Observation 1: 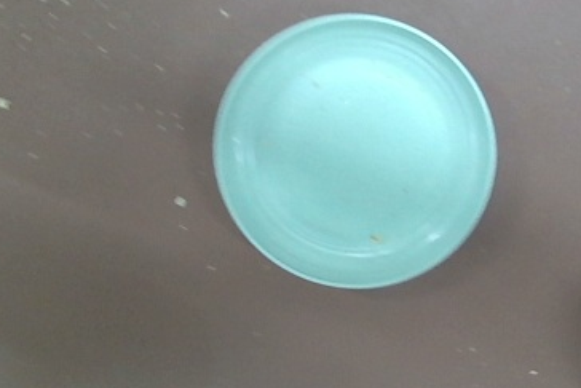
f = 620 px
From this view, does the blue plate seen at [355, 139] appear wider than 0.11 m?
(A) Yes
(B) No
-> A
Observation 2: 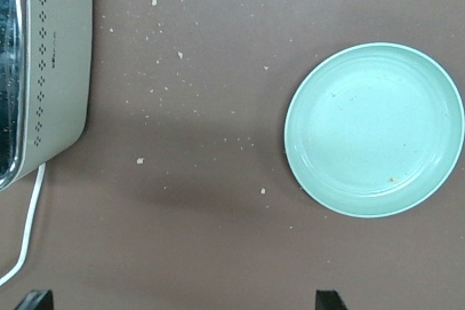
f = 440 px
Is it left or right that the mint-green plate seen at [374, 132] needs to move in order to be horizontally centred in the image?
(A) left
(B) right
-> A
